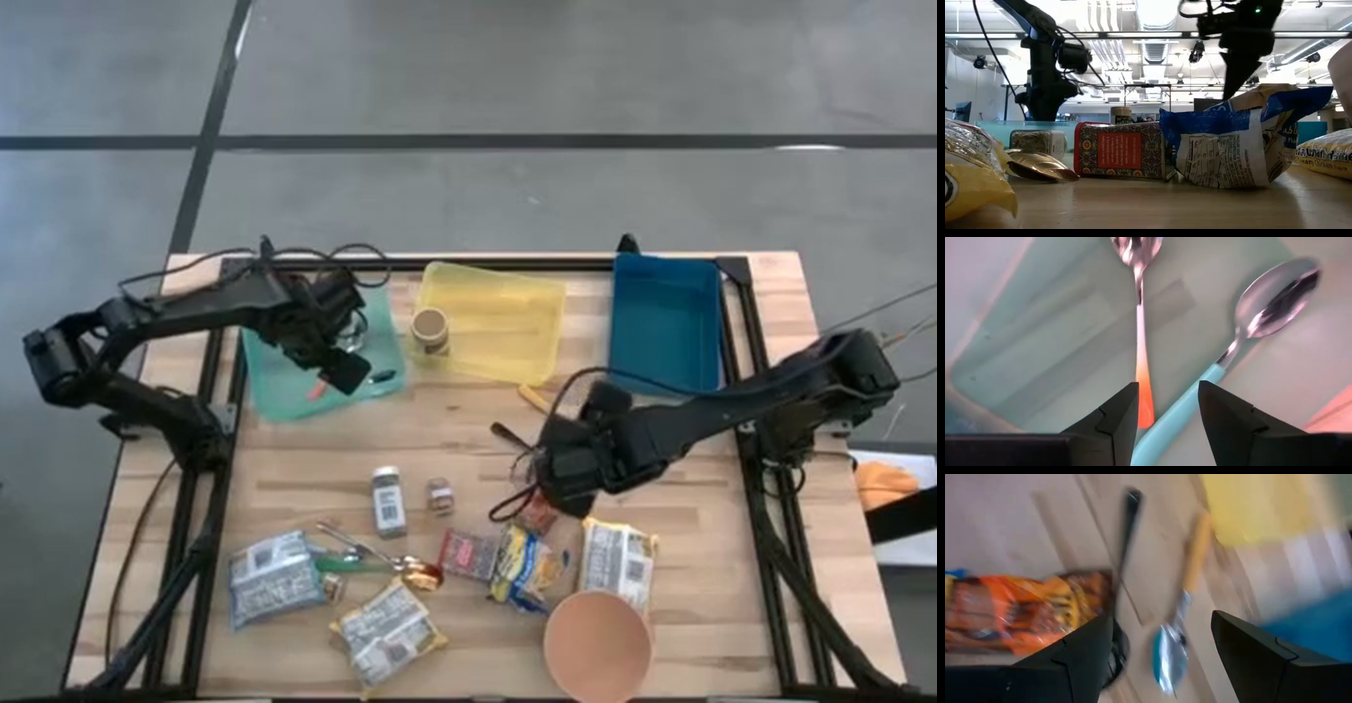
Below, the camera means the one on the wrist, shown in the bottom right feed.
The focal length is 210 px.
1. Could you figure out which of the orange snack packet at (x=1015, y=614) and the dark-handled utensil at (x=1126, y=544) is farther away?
The dark-handled utensil
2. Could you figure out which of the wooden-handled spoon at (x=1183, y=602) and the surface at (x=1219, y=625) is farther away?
The wooden-handled spoon at (x=1183, y=602)
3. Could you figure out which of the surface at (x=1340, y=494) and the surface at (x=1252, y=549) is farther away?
The surface at (x=1340, y=494)
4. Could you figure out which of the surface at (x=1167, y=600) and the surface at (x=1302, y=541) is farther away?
The surface at (x=1302, y=541)
